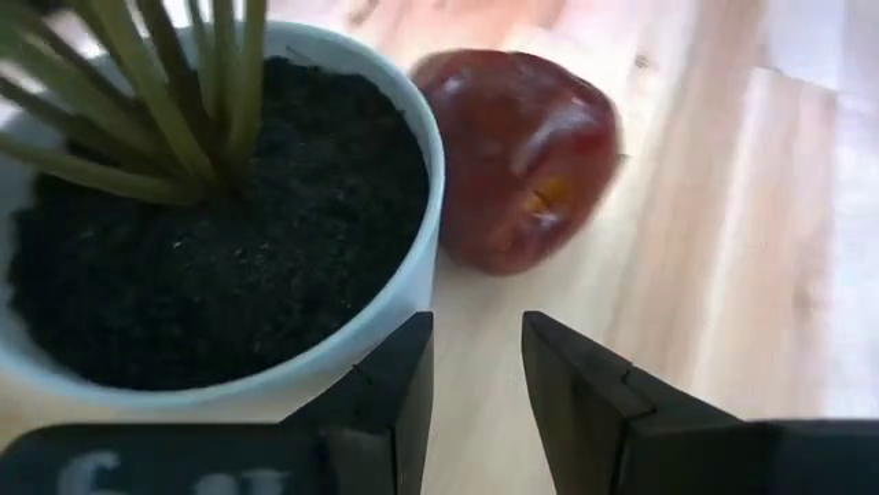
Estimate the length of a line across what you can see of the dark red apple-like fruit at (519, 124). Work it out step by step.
Actual span: about 7.0 cm
Opposite edges: (506, 52), (543, 258)
Apparent span = sqrt((543 - 506)^2 + (258 - 52)^2) = 209 px
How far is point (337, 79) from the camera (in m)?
0.130
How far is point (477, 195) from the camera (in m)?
0.138
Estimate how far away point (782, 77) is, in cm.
24.2
